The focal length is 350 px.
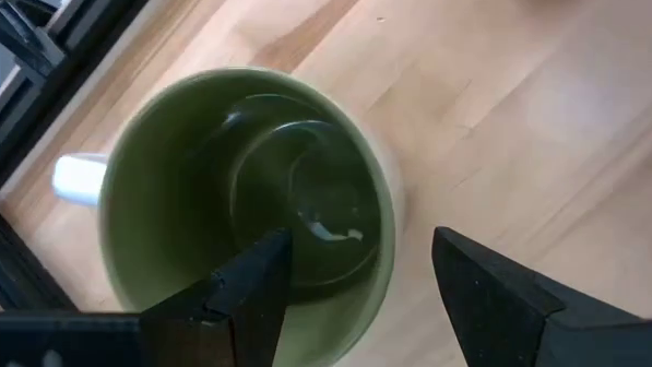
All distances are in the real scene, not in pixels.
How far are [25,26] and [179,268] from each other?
16.5 cm

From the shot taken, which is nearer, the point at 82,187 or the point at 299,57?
the point at 82,187

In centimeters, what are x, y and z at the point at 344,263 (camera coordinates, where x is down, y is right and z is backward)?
(3.9, 0.9, -17.3)

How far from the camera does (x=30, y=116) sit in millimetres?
213

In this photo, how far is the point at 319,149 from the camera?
0.562 ft

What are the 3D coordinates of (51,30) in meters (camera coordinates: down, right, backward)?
(-0.085, -0.151, -0.197)

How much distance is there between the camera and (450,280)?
9.3 cm

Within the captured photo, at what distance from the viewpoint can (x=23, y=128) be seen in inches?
8.47

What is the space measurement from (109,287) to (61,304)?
0.108 ft

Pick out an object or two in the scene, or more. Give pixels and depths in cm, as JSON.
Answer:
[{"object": "olive-green-lined mug", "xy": [257, 190], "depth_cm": 17.5}]

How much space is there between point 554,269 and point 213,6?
0.220m

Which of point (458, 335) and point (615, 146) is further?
point (615, 146)

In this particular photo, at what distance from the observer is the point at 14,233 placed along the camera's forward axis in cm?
22.5

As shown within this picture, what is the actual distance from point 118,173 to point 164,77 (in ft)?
0.335

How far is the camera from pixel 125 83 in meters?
0.206

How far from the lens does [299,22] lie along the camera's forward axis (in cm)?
18.4

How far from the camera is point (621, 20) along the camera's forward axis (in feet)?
0.502

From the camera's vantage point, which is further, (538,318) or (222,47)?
(222,47)
